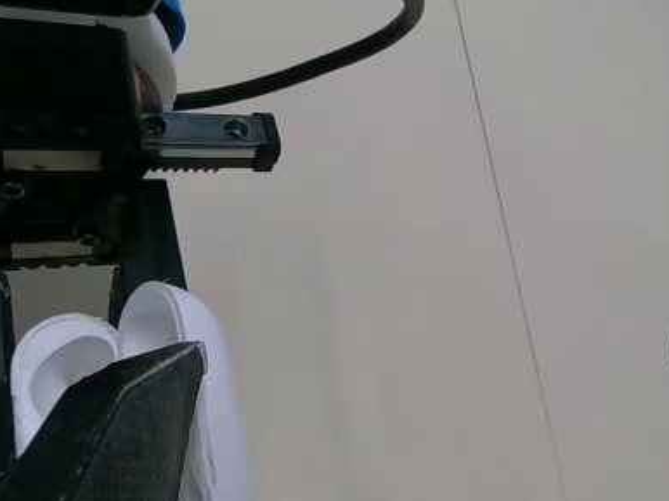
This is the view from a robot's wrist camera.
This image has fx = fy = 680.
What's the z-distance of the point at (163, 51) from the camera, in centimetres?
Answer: about 16.5 cm
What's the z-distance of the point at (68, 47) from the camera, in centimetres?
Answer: about 14.4 cm
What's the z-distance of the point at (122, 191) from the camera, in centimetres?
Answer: about 16.1 cm
